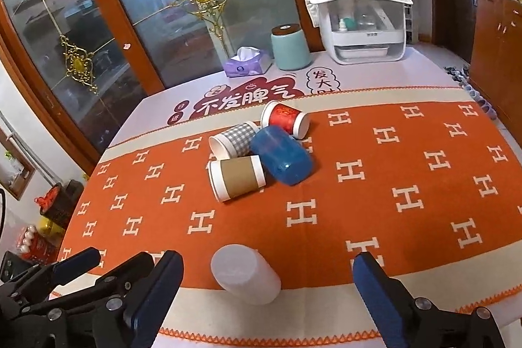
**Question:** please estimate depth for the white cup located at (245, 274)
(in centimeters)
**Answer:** about 23.5 cm

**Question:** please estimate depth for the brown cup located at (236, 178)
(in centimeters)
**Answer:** about 37.8 cm

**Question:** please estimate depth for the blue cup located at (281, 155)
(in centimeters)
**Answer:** about 37.8 cm

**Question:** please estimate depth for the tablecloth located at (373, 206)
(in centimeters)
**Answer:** about 34.3 cm

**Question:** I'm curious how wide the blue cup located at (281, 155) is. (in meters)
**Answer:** about 0.071 m

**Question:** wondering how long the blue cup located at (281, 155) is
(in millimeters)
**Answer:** about 119 mm

